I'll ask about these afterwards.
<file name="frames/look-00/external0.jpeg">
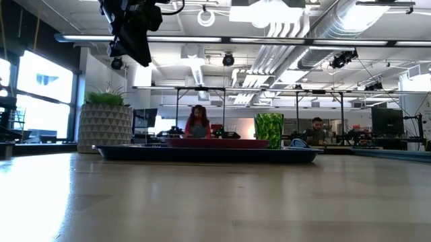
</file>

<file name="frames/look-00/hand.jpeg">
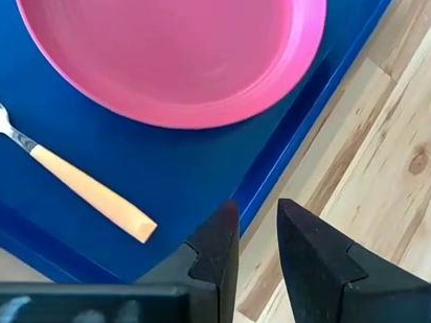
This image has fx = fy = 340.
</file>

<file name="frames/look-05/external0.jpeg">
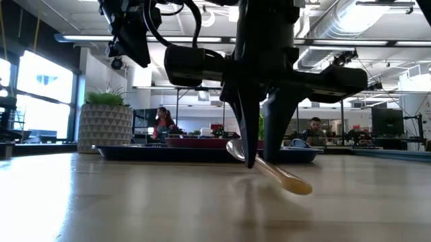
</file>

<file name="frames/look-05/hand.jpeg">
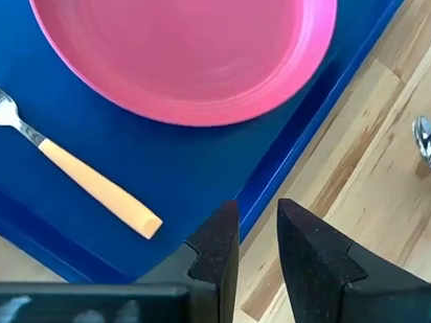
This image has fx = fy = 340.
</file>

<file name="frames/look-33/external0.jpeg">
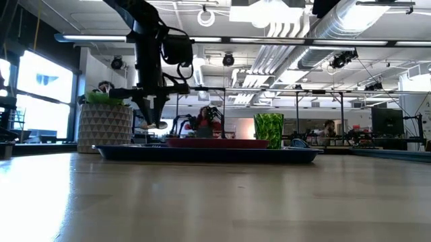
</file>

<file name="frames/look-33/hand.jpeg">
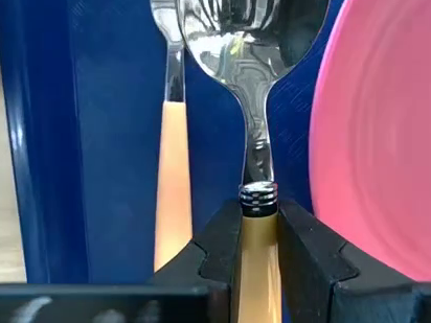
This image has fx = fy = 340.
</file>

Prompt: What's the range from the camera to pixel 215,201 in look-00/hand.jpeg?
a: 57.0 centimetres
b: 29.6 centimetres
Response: b

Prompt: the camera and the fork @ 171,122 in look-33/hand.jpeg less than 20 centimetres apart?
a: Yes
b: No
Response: a

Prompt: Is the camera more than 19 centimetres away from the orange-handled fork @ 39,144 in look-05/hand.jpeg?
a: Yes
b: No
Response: a

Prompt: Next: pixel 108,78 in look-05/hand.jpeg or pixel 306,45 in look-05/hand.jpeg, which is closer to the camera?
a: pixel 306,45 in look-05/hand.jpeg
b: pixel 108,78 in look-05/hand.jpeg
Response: b

